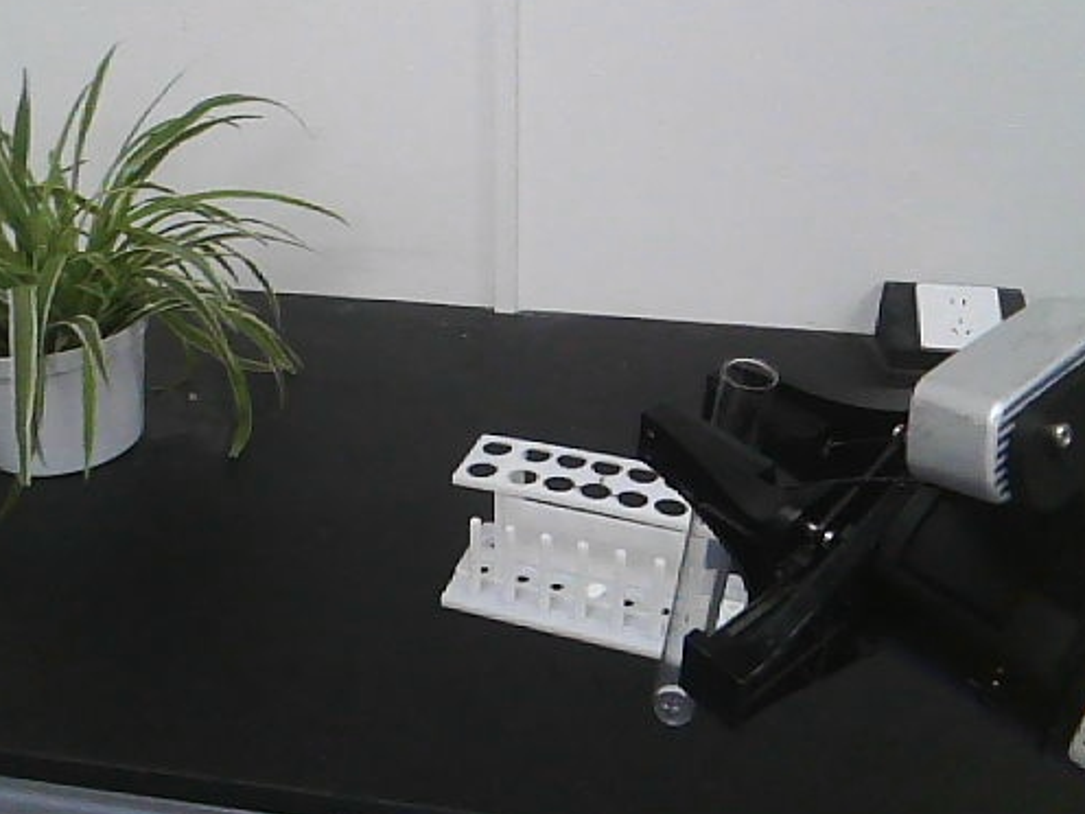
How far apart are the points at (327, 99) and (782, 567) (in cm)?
107.2
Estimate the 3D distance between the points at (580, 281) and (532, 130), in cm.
19.2
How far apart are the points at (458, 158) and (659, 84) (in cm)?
24.9
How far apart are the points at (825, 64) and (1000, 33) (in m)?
0.17
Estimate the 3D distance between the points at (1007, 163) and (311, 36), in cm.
79.0
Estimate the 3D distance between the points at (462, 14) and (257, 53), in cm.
25.6
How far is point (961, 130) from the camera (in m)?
1.17
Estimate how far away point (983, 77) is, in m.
1.13
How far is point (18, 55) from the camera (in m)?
1.33
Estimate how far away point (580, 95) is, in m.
1.21
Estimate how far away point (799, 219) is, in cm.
122.5
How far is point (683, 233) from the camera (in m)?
1.25
